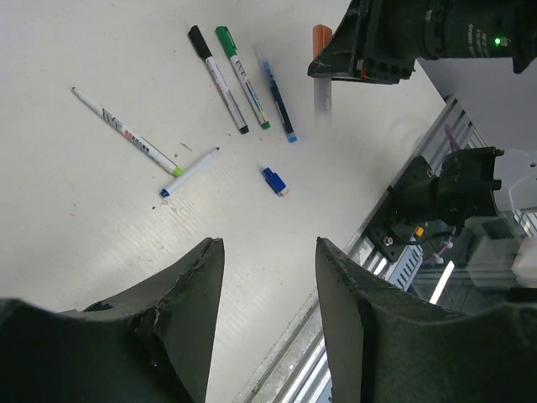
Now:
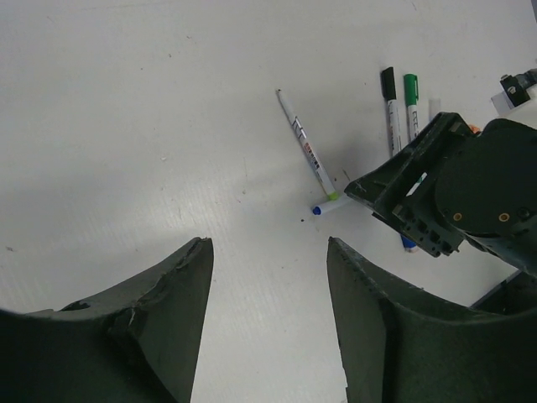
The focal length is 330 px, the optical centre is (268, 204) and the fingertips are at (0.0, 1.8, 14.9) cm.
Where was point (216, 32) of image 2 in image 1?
out of view
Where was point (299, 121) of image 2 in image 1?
[107, 112]
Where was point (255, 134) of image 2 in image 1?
[64, 142]
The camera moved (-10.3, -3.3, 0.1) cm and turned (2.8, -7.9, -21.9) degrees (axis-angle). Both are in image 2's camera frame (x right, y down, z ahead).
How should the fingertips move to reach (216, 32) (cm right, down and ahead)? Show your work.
In image 1: out of view, so can't triangulate
Estimated depth ~ 32.4 cm
Right of the camera ~ -5.2 cm
Down from the camera ~ -17.1 cm
From the fingertips = (right, down, depth) - fingertips = (-5.2, -17.1, 32.4) - (0.0, 1.8, 14.9) = (-5.2, -18.9, 17.5) cm
If I closed now, would that point be between the fingertips? no
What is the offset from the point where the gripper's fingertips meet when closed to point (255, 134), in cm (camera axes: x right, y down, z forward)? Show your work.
In image 1: (64, 142)
Lens distortion: small
Without the rotation = (64, 142) rotated by (-2.8, 7.9, 21.9) degrees = (154, 104)
Shift in x = 154 - 255 = -101 px
Pixels from centre = 154 - 268 = -114 px
Depth = (focal length * move right - pixels from centre * move ahead) / shift = (330 * (-10.3) - (-114) * 0.1) / (-101) = (-3399 - (-11.4)) / (-101) = -3387.6 / (-101) = 33.5 cm
Right of the camera = (x - centre x) * depth / focal length = (255 - 268) * 33.5 / 330 = -1.3 cm
Down from the camera = (y - centre y) * depth / focal length = (134 - 204) * 33.5 / 330 = -7.1 cm
From the fingertips = (right, down, depth) - fingertips = (-1.3, -7.1, 33.5) - (0.0, 1.8, 14.9) = (-1.3, -8.9, 18.6) cm
If I closed now, would that point be between the fingertips? no
